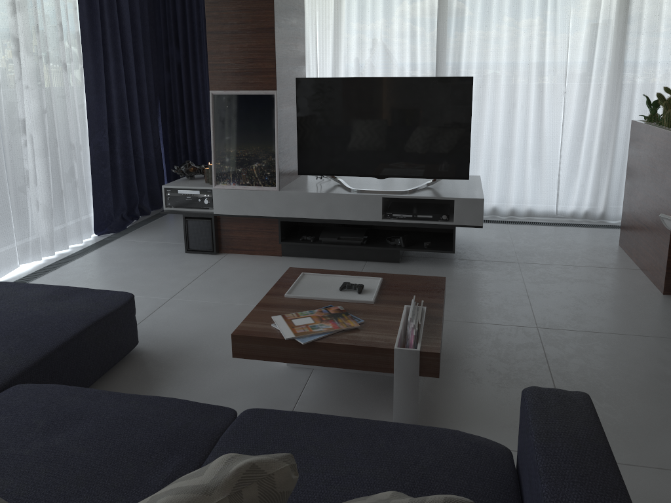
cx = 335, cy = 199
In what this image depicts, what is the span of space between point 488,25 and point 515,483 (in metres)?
4.23

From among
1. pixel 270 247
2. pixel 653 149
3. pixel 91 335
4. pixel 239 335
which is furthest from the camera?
pixel 270 247

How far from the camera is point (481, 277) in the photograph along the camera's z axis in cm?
381

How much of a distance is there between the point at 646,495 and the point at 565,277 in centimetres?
205

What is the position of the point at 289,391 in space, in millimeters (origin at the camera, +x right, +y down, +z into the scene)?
(-195, 819, 2474)

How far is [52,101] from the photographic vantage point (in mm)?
4235

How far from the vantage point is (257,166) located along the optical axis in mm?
4124

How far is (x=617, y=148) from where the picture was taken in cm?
502

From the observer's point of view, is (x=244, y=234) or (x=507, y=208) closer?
(x=244, y=234)

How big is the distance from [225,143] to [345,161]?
2.85ft

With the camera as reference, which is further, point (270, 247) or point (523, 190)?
point (523, 190)

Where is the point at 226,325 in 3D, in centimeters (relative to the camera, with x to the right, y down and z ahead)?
(-59, 68, 312)

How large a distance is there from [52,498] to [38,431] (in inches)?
12.8

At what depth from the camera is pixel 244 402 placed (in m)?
2.39

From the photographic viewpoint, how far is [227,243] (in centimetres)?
434

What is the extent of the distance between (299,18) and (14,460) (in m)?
3.68

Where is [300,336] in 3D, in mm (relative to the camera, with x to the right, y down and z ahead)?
(-133, 521, 2197)

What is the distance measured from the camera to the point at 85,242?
184 inches

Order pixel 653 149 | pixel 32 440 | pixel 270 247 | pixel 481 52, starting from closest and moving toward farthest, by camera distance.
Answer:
pixel 32 440
pixel 653 149
pixel 270 247
pixel 481 52

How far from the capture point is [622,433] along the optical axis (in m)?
2.17

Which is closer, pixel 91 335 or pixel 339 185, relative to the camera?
pixel 91 335

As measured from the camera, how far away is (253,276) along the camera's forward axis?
12.7 feet

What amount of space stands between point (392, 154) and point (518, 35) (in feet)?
5.98
